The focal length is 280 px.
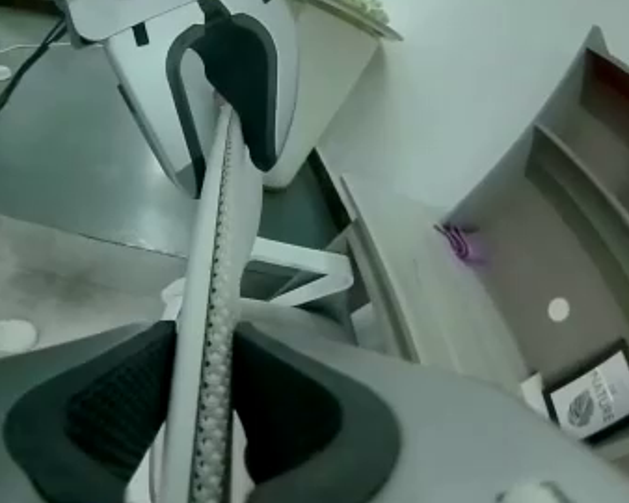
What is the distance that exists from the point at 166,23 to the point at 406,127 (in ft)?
3.562

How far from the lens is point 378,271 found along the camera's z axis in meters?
0.543

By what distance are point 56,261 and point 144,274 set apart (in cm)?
30.3

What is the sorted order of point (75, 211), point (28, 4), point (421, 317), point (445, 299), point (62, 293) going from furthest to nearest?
point (28, 4), point (62, 293), point (75, 211), point (445, 299), point (421, 317)

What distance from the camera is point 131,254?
0.718 metres

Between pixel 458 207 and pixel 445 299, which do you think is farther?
pixel 458 207

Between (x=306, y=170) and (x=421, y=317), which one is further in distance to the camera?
(x=306, y=170)

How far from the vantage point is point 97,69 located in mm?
1001

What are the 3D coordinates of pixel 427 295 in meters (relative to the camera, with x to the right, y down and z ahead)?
(0.200, 0.079, 0.534)

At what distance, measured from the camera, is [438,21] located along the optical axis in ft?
2.882

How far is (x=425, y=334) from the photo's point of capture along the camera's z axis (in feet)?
1.522

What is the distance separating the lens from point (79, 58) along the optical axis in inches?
37.82

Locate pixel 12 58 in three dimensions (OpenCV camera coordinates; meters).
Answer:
(-1.467, -0.945, 0.640)

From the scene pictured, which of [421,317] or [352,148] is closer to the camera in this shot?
[421,317]

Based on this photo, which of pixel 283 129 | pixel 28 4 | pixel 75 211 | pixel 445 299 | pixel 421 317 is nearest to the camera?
pixel 283 129

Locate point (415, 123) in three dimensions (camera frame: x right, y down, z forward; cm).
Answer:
(38.8, -43.3, 99.3)

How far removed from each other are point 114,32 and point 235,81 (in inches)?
3.41

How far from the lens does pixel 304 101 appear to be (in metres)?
0.929

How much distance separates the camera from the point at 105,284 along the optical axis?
0.804 metres

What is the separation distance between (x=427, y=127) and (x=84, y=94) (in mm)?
1469

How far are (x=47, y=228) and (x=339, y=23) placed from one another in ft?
3.592

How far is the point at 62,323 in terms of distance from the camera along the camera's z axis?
0.665 m

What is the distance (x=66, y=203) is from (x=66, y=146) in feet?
0.941
